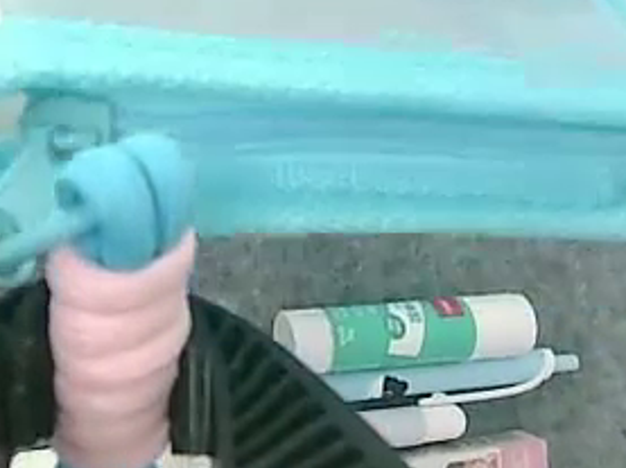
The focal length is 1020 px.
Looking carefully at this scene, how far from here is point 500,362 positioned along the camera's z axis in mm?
339

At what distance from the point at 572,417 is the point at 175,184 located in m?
0.27

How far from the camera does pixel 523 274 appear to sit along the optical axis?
0.35 metres

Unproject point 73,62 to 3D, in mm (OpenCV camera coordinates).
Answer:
(-30, -21, 123)

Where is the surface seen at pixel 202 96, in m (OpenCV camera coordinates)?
(-0.015, -0.018, 0.134)

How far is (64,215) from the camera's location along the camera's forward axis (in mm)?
115

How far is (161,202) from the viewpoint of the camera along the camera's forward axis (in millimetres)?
118

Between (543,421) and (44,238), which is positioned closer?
(44,238)

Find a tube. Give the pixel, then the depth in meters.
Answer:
(410,333), 0.319 meters

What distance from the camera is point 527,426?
351 millimetres

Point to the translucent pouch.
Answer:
(231, 26)

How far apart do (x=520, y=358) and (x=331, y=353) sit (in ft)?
0.22

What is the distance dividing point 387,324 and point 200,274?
0.193 ft

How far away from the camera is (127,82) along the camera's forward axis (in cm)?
12.7

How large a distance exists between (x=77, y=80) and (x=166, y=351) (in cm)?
3.5

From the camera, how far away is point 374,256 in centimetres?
32.7

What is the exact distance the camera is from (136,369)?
0.406ft
